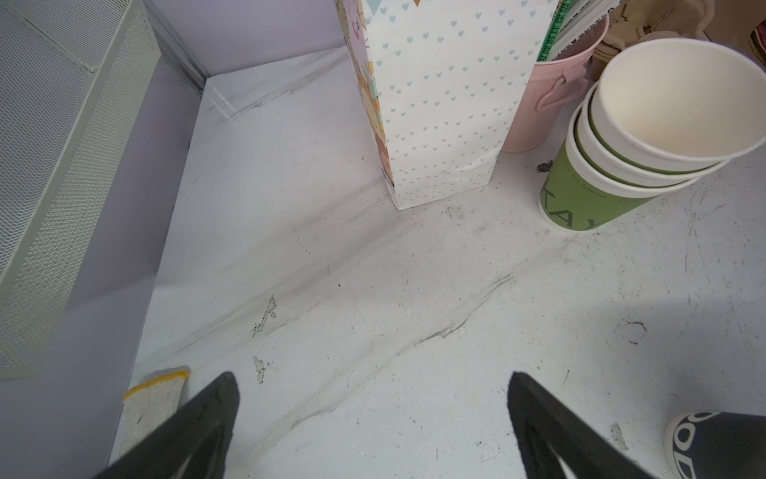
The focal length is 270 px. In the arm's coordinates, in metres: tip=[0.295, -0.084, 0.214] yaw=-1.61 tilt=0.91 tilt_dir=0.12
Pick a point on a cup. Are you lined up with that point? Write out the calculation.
Cup: at (679, 98)
Going straight down, the gripper lands at: (412, 376)
Error right in the image ≈ 0.205 m
Error up in the image ≈ 0.163 m
Image right, in the arm's axes = (cos(yaw), sin(yaw)) = (cos(-1.61), sin(-1.61)) = (-0.039, -0.999)
Image up, in the arm's axes = (-sin(yaw), cos(yaw)) = (0.999, -0.039)
Move = error right * image right + error up * image up = 0.205 * (-0.039, -0.999) + 0.163 * (0.999, -0.039) = (0.155, -0.211) m
Goal = tip + move = (0.295, -0.084) + (0.155, -0.211) = (0.450, -0.295) m
Distance to move = sqrt(0.155^2 + (-0.211)^2) = 0.262 m
Lined up (within 0.02 m)? 0.262 >= 0.02, so no
